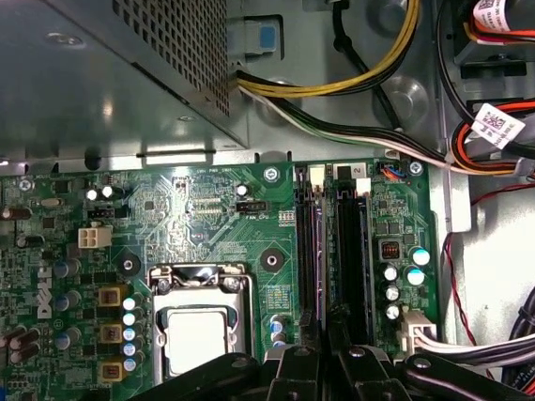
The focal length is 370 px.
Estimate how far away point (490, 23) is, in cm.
13.4
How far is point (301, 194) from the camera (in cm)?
17.6
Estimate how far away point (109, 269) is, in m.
0.193
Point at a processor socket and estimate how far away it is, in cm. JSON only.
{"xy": [203, 302], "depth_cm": 18.3}
